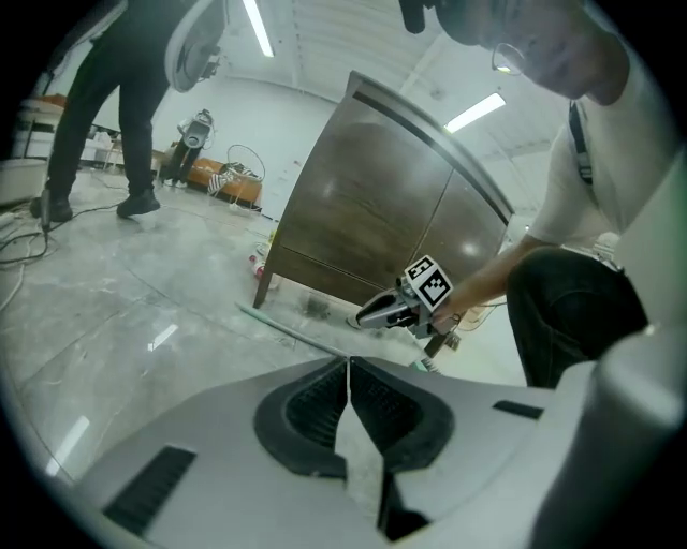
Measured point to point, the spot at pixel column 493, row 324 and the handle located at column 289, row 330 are 228.3 centimetres apart.
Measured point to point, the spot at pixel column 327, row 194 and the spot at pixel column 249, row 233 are 109.8 centimetres apart.
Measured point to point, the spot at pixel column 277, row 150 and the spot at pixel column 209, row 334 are 355.6 centimetres apart.
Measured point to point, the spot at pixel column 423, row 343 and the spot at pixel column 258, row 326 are 77.0 centimetres apart.
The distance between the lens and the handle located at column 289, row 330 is 42.9 centimetres.
